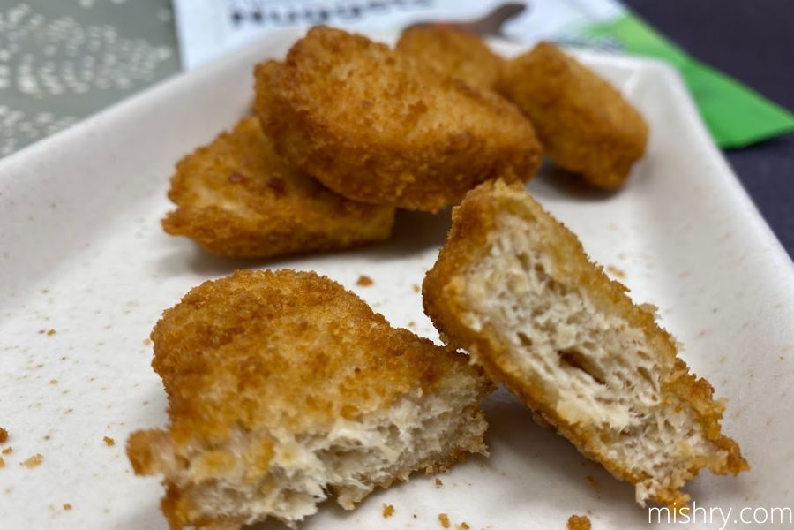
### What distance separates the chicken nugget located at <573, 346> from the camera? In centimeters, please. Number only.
11.7

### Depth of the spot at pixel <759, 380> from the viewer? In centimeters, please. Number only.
12.7

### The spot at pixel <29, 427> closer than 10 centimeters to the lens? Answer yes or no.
no

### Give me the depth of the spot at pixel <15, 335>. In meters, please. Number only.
0.142

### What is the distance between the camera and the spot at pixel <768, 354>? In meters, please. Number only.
0.128

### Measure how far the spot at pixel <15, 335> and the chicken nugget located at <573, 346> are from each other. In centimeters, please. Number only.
7.4

